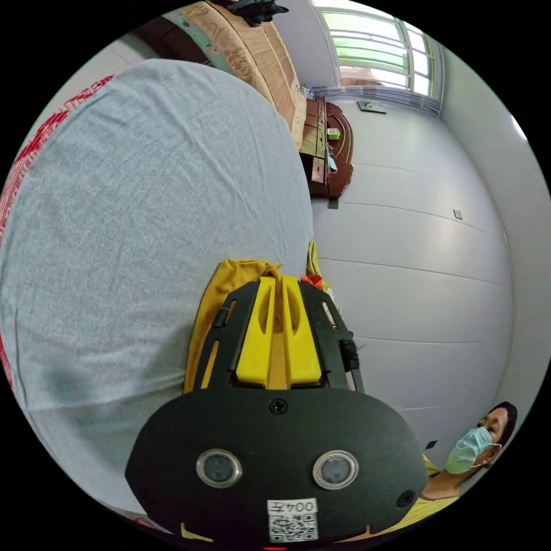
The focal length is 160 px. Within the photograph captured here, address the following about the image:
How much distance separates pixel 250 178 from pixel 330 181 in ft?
5.115

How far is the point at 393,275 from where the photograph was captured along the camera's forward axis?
1.218 meters

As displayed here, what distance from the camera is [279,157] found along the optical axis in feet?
1.337

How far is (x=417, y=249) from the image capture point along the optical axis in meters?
1.155

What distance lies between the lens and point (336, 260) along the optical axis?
1.417 metres

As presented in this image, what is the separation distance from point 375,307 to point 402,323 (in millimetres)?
296

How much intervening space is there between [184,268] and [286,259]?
17.38 inches

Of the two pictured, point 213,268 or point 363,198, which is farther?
point 363,198

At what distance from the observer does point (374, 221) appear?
1.346 metres

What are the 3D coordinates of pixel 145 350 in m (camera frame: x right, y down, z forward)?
(-0.147, 0.076, 0.131)

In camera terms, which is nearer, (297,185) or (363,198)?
(297,185)

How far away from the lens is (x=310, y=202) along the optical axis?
0.921m

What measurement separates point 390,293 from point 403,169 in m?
1.511

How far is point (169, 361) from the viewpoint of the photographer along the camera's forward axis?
0.531ft

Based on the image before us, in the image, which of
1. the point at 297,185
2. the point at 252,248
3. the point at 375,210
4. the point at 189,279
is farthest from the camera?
the point at 375,210

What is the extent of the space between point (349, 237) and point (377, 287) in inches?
21.03

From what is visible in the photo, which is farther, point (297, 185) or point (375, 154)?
point (375, 154)

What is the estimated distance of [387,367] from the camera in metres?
1.104

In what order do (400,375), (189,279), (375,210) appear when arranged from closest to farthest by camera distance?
(189,279) → (400,375) → (375,210)

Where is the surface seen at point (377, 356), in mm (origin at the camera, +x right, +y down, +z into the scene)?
(860, 649, 1154)

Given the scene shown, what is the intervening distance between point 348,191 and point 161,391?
196.0 centimetres

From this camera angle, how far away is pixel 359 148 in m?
1.517

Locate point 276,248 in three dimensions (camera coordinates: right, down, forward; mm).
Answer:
(-6, -101, 488)
